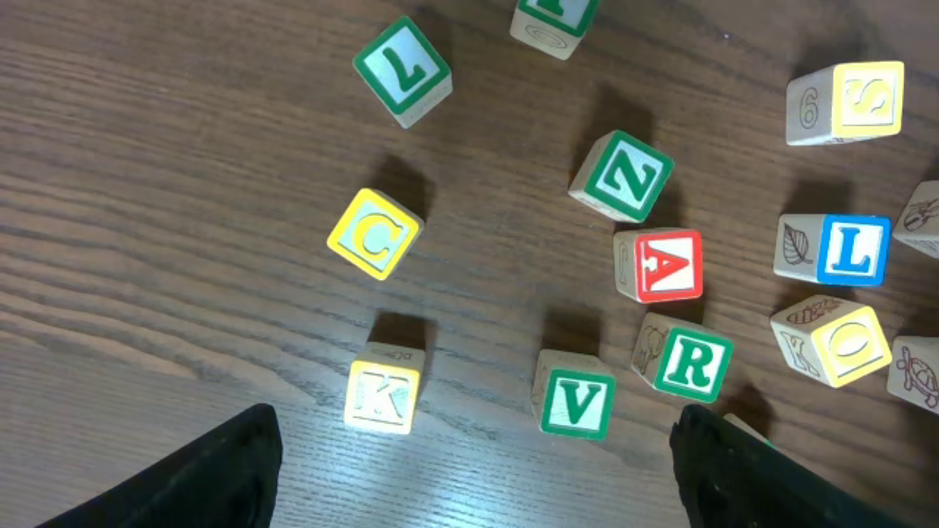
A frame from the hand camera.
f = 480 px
Question: If paper is unrolled rightward across the image from beyond both, which of the yellow-faced cube at x=376, y=232 or the light-wood cube at x=826, y=329 vanishes under it first?
Answer: The yellow-faced cube

Question: Nudging the light-wood cube at x=826, y=329 so it sits further from the image's vertical centre line means moving it which way, right or left?
Answer: Right

